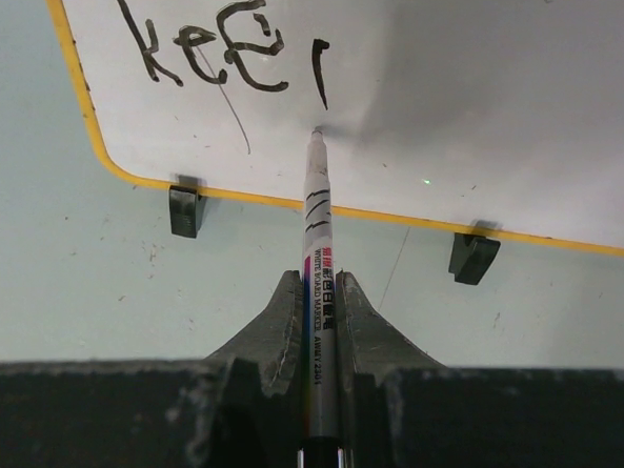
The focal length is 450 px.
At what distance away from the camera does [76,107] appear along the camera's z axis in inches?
9.69

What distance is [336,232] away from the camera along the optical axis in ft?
0.822

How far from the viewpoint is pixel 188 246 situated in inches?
9.79

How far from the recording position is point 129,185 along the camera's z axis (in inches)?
9.65

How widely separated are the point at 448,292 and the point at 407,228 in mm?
44

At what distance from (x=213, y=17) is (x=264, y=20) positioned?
0.018m

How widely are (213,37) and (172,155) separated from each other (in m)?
0.065

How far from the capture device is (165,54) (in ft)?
0.558

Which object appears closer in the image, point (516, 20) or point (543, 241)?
point (516, 20)

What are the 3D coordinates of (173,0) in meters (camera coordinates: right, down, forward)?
(-0.047, -0.080, 0.154)

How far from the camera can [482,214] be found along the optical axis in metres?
0.217

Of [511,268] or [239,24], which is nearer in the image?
[239,24]

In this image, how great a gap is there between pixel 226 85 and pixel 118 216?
0.110m

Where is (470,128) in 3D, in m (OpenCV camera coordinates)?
(0.065, -0.043, 0.181)

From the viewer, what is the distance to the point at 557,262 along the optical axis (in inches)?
10.09

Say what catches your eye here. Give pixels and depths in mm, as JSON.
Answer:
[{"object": "whiteboard marker", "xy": [317, 218], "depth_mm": 146}, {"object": "board", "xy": [506, 102], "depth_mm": 170}]

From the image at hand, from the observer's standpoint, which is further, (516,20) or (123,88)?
(123,88)

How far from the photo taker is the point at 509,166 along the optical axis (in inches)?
7.61
